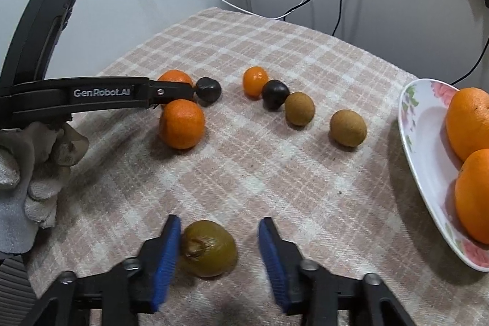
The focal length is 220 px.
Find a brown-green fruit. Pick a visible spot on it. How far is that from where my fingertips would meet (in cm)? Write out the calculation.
Where the fingertips would meet: pixel (219, 227), depth ≈ 12.9 cm
Brown-green fruit: pixel (208, 253), depth ≈ 10.1 cm
Ahead = object depth - fingertip depth = 10.1 - 12.9 = -2.8 cm
Right of the fingertips ≈ -0.5 cm
Down from the fingertips ≈ 0.6 cm
Total distance = √(ahead² + right² + down²) = √((-2.8)² + (-0.5)² + 0.6²) = 2.9 cm
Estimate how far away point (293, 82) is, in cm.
19.5
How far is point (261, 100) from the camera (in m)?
0.191
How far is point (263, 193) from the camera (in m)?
0.144
